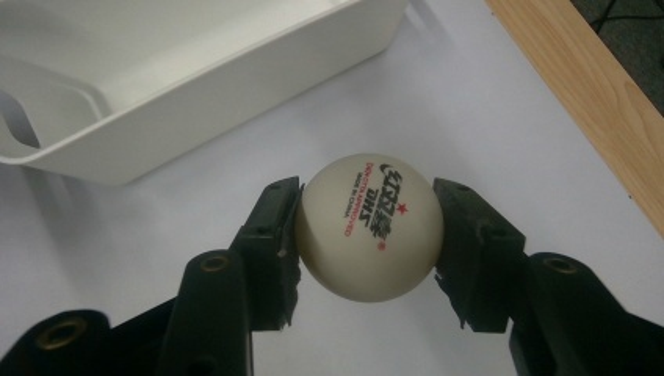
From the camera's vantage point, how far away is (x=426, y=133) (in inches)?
11.40

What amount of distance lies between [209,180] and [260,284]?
212mm

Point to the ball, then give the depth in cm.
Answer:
(368, 227), 8.3 cm

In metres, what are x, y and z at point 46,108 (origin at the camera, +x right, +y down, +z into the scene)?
(-0.198, -0.055, 0.235)

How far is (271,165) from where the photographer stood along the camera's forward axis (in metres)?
0.277

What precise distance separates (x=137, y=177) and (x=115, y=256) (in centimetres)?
6.1

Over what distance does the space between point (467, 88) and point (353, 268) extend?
268 mm

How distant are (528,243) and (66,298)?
1.175ft

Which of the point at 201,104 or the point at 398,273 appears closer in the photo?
the point at 398,273

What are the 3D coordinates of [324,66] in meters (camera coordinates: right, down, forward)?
(-0.005, -0.093, 0.260)

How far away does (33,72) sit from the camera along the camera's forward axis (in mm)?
233

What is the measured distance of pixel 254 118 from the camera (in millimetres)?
284

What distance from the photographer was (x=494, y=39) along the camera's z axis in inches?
12.24

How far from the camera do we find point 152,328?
6.6 centimetres

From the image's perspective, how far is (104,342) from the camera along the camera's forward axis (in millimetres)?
56

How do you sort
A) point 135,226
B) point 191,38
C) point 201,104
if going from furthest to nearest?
point 191,38
point 135,226
point 201,104

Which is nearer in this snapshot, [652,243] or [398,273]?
[398,273]

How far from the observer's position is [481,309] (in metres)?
0.077
